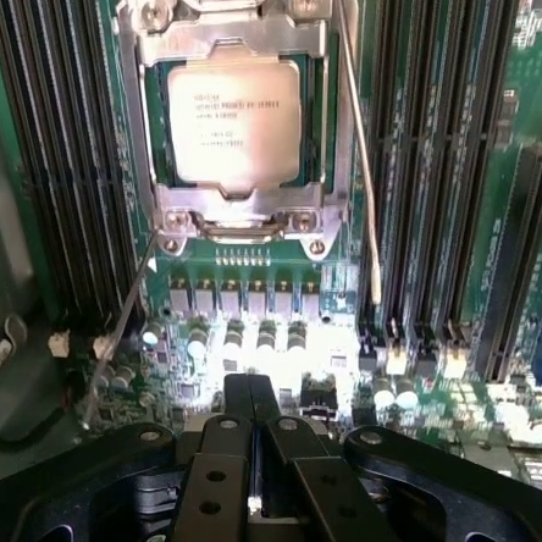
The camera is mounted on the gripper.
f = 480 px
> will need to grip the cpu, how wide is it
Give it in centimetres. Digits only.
4.4
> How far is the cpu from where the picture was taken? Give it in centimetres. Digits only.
15.9
